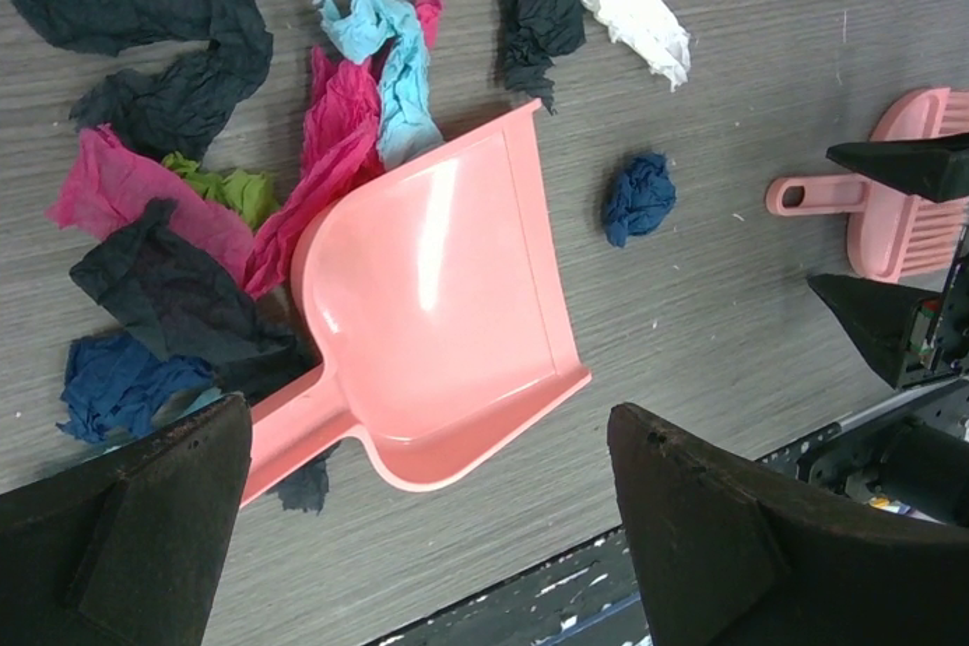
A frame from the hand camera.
Q: If my eyes are on the small green scrap at (x=242, y=189) and I'm where the camera is, should I glance right or left to spot the white scrap at (x=657, y=34)?
A: Right
Q: A point further along the ray from the small green scrap at (x=242, y=189) past the white scrap at (x=657, y=34) lies on which side of the white scrap at (x=657, y=34), left or right?
A: Right
